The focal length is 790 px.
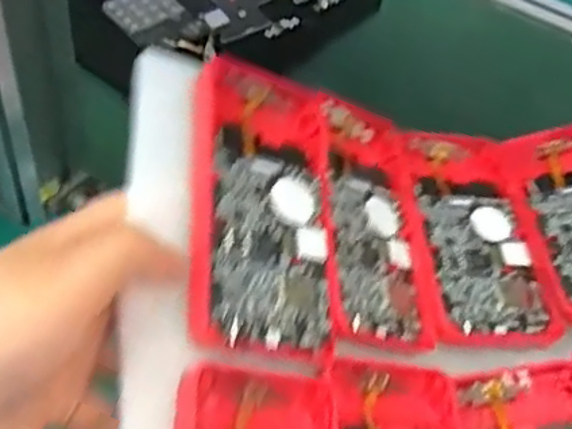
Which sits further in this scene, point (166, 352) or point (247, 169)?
point (247, 169)

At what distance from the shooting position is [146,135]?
0.32m

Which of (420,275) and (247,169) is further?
(420,275)

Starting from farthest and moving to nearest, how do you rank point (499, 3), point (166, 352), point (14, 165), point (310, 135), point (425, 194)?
1. point (499, 3)
2. point (14, 165)
3. point (425, 194)
4. point (310, 135)
5. point (166, 352)

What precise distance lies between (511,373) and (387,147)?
128 mm

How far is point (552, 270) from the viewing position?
37.4 centimetres

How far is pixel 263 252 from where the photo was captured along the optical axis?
1.013 feet

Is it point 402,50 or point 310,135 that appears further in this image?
point 402,50

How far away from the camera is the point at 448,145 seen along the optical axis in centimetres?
42.5

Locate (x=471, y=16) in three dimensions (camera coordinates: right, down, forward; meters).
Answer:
(0.176, -0.187, 0.749)

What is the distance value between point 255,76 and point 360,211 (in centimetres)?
7.8

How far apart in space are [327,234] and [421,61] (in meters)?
0.48

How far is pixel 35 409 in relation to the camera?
26.5 centimetres

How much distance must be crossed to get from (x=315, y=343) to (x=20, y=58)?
0.693 ft

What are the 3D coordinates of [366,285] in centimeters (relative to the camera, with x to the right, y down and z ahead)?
(3.5, 3.1, 34.4)

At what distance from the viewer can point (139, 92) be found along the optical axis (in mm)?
326

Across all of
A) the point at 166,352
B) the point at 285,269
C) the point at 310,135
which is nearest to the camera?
the point at 166,352

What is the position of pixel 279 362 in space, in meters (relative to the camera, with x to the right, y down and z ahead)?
(-0.002, 0.055, 0.295)

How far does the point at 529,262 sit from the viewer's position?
388 mm

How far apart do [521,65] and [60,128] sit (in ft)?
1.51

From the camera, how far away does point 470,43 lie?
754 mm

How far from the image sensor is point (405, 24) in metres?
0.77

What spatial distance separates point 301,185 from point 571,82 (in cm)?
46.7
